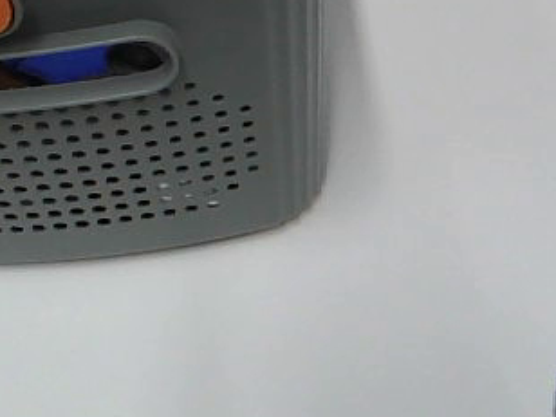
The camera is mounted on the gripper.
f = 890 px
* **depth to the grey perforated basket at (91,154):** 36.7cm
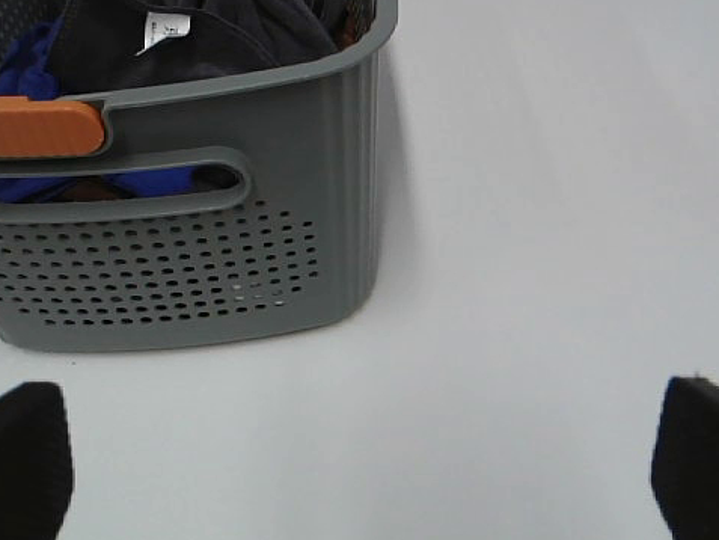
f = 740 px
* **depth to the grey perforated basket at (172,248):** 35.7cm
